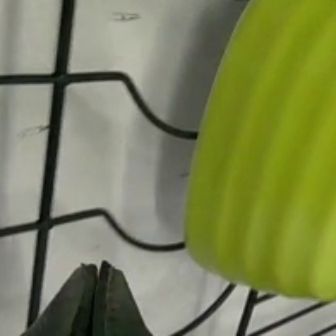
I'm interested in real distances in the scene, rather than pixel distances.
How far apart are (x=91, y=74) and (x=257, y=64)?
0.043 meters

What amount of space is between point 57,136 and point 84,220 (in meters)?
0.032

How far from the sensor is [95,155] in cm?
19.0

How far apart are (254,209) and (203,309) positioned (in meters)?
0.098

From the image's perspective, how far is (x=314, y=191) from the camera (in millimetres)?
162

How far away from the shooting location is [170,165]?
21.2 cm

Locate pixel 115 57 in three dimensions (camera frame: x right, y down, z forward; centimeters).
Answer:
(-1.4, -2.9, 17.9)

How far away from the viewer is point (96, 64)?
176 mm

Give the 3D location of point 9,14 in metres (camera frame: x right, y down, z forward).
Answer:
(-0.036, -0.035, 0.152)

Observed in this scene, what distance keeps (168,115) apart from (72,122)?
3.4 cm

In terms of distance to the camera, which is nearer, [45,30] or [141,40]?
[45,30]

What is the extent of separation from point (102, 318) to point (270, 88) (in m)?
0.077

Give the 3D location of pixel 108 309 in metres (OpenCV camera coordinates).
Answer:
(-0.010, 0.024, 0.112)

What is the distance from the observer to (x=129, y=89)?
18.6 centimetres

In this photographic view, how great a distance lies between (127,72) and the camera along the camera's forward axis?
184mm

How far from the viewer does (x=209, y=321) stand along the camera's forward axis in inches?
10.39

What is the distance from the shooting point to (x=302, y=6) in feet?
0.530

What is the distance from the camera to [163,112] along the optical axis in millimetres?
199

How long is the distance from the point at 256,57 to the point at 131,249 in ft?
0.264
